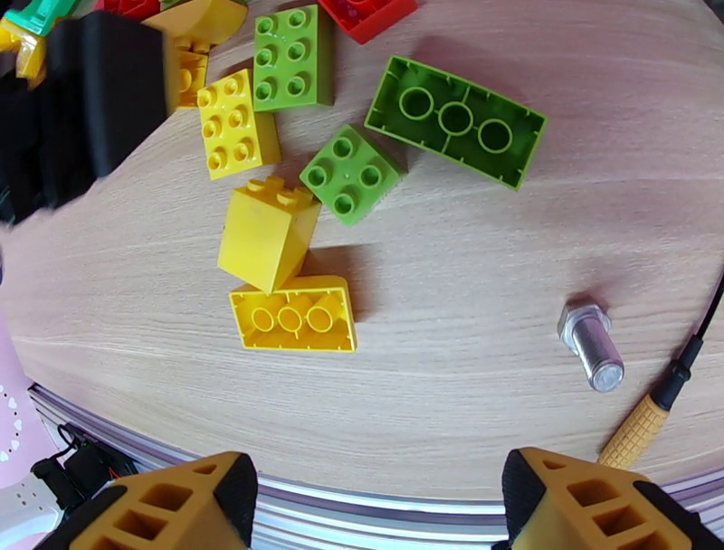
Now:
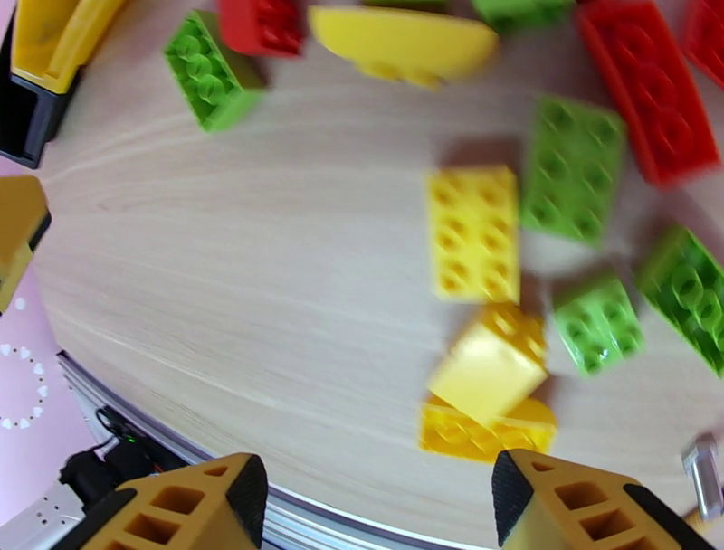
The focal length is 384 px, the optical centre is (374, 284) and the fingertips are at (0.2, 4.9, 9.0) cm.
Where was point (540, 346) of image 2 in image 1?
[290, 198]
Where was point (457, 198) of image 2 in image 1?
[212, 99]
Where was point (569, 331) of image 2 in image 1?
[313, 180]
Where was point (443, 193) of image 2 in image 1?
[205, 98]
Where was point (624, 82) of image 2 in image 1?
out of view
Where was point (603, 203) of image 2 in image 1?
[307, 68]
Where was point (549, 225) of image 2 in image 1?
[270, 97]
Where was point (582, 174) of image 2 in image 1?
[287, 54]
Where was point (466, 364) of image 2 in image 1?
[232, 230]
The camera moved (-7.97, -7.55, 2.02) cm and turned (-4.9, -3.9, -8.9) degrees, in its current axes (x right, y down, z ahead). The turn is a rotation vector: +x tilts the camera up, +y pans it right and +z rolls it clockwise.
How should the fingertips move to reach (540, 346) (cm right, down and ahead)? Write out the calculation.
In image 1: (290, 198)
Lens distortion: too large to triangulate
Depth by eye ≈ 13.0 cm
Right of the camera ≈ 6.1 cm
Down from the camera ≈ 2.3 cm
From the fingertips = (right, down, depth) - fingertips = (6.1, 2.3, 13.0) - (0.2, 4.9, 9.0) = (5.9, -2.6, 4.0) cm
Between the fingers? no
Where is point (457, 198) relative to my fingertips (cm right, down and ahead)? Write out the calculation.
In image 1: (212, 99)
Lens distortion: too large to triangulate
Depth by eye ≈ 12.7 cm
Right of the camera ≈ 2.9 cm
Down from the camera ≈ -2.9 cm
From the fingertips = (right, down, depth) - fingertips = (2.9, -2.9, 12.7) - (0.2, 4.9, 9.0) = (2.7, -7.8, 3.7) cm
Between the fingers? no
